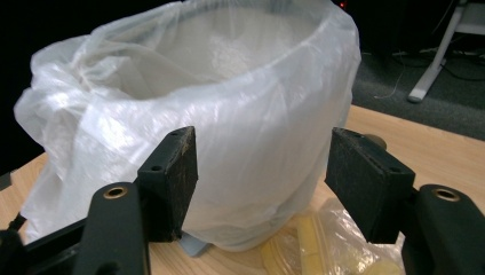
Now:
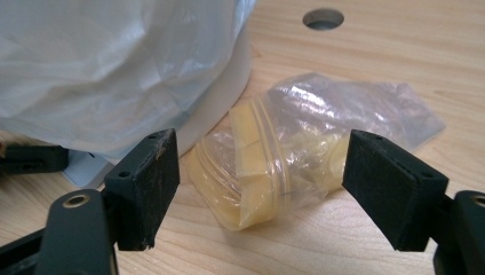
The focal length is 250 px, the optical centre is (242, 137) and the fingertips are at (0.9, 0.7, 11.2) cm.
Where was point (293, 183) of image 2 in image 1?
out of view
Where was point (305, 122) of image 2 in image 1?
[350, 244]
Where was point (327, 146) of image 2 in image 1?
[364, 267]
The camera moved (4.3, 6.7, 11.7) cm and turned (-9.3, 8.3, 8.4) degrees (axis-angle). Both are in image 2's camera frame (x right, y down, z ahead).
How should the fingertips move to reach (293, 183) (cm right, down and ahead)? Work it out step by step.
In image 1: out of view, so can't triangulate
Depth by eye ~ 16.0 cm
Right of the camera = (x - centre x) * depth / focal length = (293 - 242) * 16.0 / 250 = 3.3 cm
Down from the camera = (y - centre y) * depth / focal length = (183 - 137) * 16.0 / 250 = 2.9 cm
Offset = (right, down, depth) - fingertips = (3.3, 2.9, 16.0) - (0.9, 0.7, 11.2) = (2.4, 2.2, 4.8) cm
Between the fingers? no
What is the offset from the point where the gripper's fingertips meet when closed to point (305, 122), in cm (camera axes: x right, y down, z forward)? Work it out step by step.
In image 1: (350, 244)
Lens distortion: small
With the camera's turn undone = (350, 244) rotated by (9.3, -8.3, -8.4) degrees = (315, 182)
Parallax in y = 182 - 122 = 60 px
Pixels from centre = 182 - 137 = 45 px
Depth = (focal length * move down - pixels from centre * move ahead) / parallax = (250 * 6.7 - 45 * 11.7) / 60 = (1675 - 526.5) / 60 = 1148.5 / 60 = 19.1 cm
Right of the camera = (x - centre x) * depth / focal length = (305 - 242) * 19.1 / 250 = 4.8 cm
Down from the camera = (y - centre y) * depth / focal length = (122 - 137) * 19.1 / 250 = -1.1 cm
Offset = (right, down, depth) - fingertips = (4.8, -1.1, 19.1) - (0.9, 0.7, 11.2) = (3.9, -1.8, 7.9) cm
Between the fingers? no
